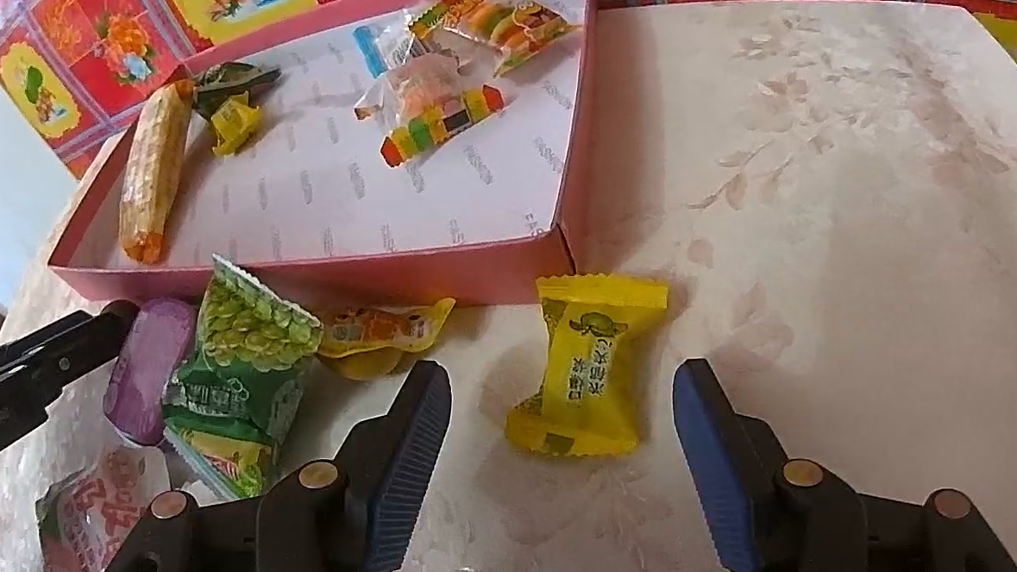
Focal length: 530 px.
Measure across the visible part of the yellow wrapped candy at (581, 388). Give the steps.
Physical size ≈ 4.6 cm
Endpoints: (568, 456), (605, 274)
Apparent size = √((605 - 568)² + (456 - 274)²) = 186 px
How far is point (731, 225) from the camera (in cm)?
15.1
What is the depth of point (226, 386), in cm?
11.5
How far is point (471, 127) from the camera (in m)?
0.20
